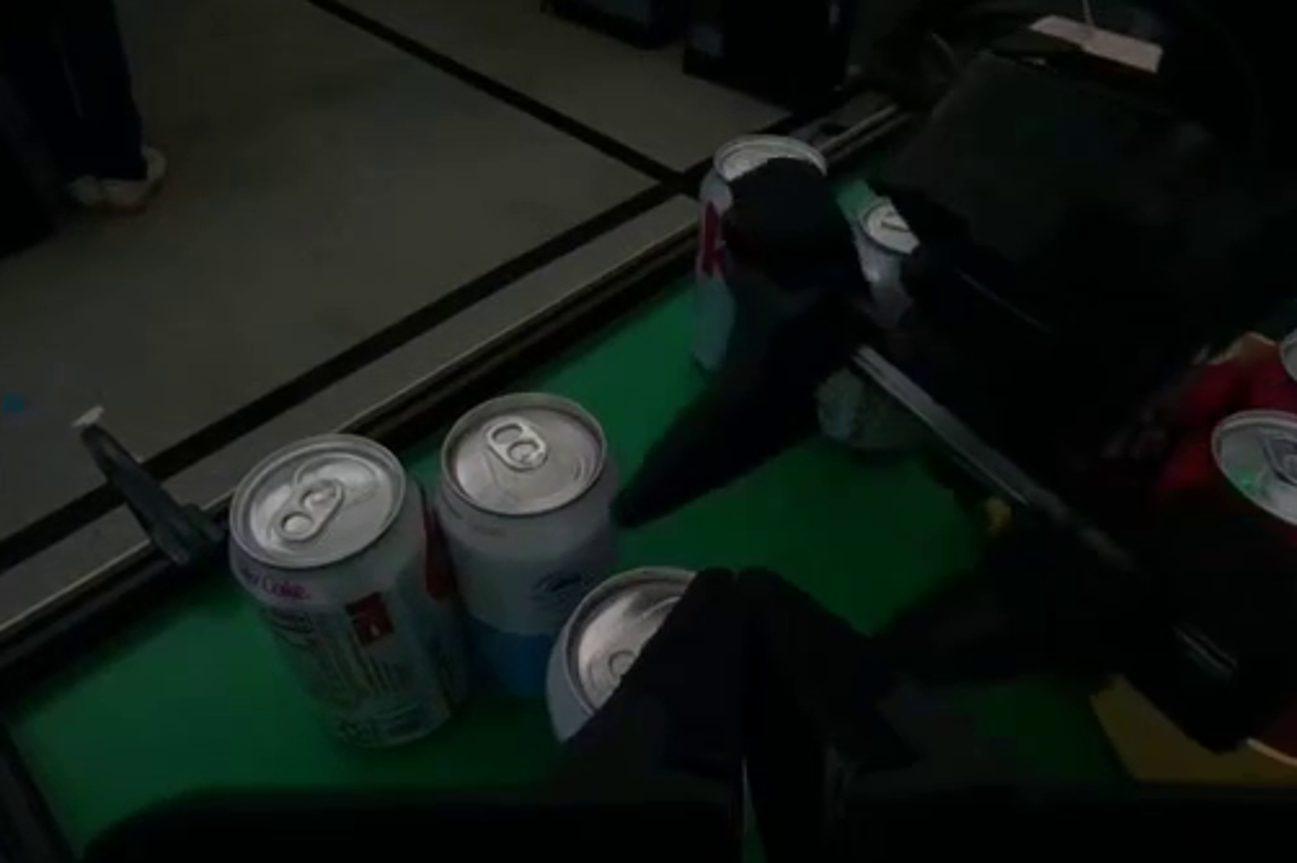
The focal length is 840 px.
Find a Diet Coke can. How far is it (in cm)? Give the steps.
Pixel: (337, 551)
Edge pixels: (271, 633), (440, 549)
Span in the image = √((440 - 271)² + (633 - 549)²) = 189 px
Real span ≈ 5.9 cm
Distance = focal length · real span / span in the image = 840 · 5.9 / 189 = 26.2 cm
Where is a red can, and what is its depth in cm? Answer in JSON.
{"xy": [1272, 458], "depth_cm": 27.6}
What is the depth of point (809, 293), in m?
0.230
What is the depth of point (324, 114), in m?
2.613
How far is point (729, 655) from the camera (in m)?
0.079
